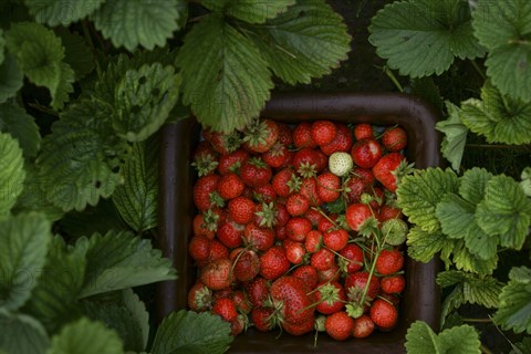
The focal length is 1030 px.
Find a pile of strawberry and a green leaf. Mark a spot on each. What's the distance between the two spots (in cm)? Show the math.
Pile of strawberry: at (299, 228), depth ≈ 93.3 cm
Green leaf: at (222, 75), depth ≈ 84.7 cm
Offset across the image ≈ 14.2 cm
Depth offset = 93.3 - 84.7 = 8.6 cm
Distance = sqrt(offset across the image^2 + depth offset^2) = sqrt(14.2^2 + 8.6^2) = 16.6 cm
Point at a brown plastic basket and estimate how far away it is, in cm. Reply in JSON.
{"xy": [288, 345], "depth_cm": 89.5}
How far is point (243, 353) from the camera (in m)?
0.887
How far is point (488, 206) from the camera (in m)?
0.838
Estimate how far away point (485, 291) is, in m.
0.915
